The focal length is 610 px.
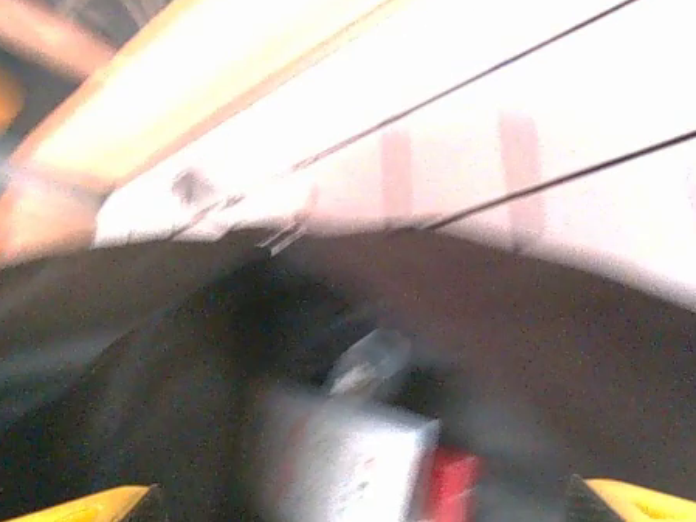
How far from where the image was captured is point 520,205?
384 mm

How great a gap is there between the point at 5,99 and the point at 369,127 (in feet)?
1.487

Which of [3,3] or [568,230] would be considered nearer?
[568,230]

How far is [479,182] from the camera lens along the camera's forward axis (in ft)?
1.347

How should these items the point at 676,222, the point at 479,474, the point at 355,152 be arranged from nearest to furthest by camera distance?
the point at 479,474
the point at 676,222
the point at 355,152

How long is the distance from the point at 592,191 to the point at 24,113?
0.647 metres

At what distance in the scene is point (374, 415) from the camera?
1.015 feet

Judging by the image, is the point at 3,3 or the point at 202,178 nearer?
the point at 3,3

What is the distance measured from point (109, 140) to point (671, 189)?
0.650 meters

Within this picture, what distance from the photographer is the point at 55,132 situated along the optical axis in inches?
29.55

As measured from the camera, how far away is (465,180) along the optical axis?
1.375 ft

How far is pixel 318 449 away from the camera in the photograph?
1.065ft

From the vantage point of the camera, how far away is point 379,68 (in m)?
0.511

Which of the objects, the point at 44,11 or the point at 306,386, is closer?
the point at 306,386

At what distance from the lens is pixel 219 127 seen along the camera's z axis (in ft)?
2.184

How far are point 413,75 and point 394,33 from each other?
5.2 cm

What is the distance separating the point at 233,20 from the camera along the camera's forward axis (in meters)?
0.577

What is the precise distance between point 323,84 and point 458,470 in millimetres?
382

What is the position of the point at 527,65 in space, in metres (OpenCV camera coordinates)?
(0.119, -0.129, 0.408)

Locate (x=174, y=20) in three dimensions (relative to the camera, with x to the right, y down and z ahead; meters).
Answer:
(-0.161, -0.223, 0.579)

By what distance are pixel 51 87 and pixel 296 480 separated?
0.548 meters

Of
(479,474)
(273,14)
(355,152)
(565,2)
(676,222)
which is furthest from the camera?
(273,14)

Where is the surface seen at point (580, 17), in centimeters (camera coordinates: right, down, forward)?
(14.7, -15.3, 39.0)
